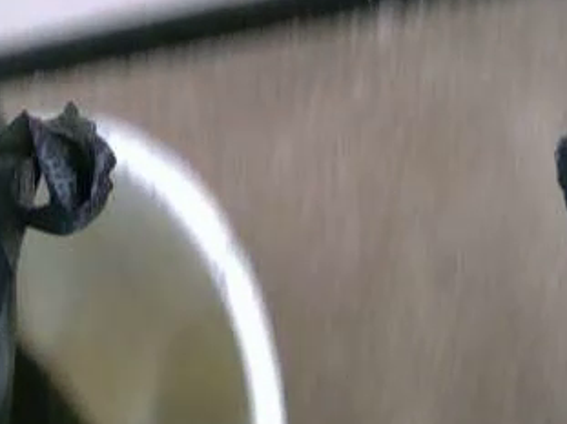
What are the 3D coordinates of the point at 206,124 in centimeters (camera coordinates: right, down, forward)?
(-8.1, -7.0, 61.2)

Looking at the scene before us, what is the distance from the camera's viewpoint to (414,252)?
1.734 feet

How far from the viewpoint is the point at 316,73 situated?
609mm

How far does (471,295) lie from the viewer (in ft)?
1.667

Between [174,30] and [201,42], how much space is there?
32mm

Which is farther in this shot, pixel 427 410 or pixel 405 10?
pixel 405 10

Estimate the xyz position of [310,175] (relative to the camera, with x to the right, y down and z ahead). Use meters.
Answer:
(0.025, -0.028, 0.572)

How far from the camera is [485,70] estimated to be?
22.66 inches

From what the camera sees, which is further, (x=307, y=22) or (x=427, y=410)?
(x=307, y=22)

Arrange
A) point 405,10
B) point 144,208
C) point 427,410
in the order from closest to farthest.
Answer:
point 144,208
point 427,410
point 405,10

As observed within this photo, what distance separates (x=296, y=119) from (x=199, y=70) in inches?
4.79

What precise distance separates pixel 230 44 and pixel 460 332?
319 mm

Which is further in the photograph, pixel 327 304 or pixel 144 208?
pixel 327 304

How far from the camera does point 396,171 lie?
55.8cm

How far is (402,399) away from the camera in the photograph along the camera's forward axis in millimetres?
489

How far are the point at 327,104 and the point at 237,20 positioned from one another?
11.8cm

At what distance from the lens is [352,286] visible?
528 mm

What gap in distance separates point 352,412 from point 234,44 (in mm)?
313

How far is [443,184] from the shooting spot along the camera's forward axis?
544 millimetres

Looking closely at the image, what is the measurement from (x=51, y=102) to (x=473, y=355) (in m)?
0.486

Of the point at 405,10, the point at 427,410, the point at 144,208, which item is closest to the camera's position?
the point at 144,208

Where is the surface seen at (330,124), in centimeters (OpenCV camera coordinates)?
(4.6, -6.6, 58.7)

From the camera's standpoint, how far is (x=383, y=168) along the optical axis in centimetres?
56.1
